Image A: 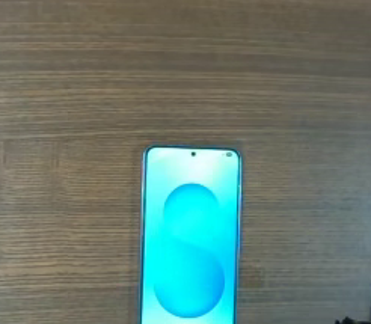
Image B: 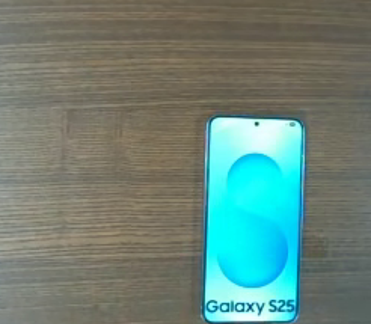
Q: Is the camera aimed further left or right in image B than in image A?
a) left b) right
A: a)
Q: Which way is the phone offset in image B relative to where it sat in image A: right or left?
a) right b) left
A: a)
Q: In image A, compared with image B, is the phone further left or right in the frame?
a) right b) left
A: b)
